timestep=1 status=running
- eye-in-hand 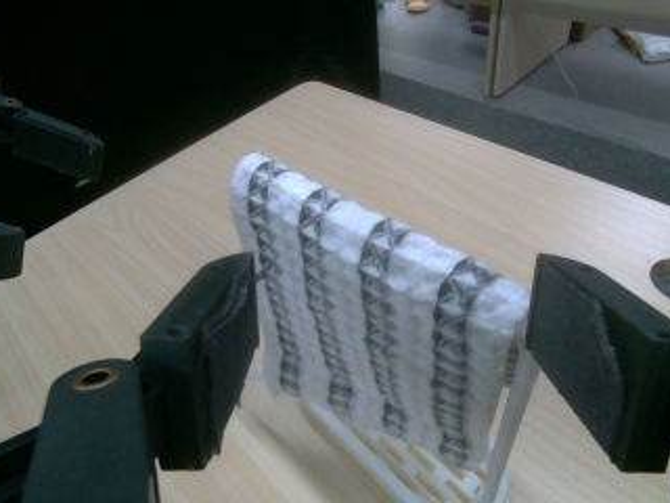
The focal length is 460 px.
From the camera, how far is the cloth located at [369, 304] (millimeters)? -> 177 mm.
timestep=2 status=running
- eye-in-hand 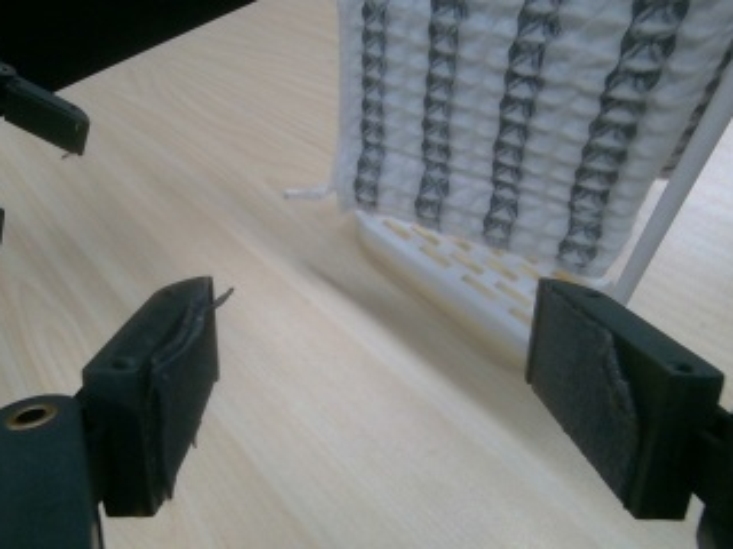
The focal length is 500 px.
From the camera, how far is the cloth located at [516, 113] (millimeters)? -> 193 mm.
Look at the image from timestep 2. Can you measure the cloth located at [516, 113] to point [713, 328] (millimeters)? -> 165 mm.
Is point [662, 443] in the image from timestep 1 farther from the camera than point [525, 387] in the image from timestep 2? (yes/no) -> No.
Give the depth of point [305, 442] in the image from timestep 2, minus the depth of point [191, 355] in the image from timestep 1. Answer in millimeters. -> 166 mm.
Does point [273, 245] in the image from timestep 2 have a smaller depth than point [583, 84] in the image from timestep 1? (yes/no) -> Yes.
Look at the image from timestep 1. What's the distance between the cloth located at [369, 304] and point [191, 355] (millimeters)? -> 116 mm.
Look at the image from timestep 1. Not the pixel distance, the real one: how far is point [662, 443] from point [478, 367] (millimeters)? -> 84 mm.
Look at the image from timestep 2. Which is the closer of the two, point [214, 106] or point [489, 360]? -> Point [489, 360].
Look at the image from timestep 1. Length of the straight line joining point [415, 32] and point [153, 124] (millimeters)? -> 1537 mm.
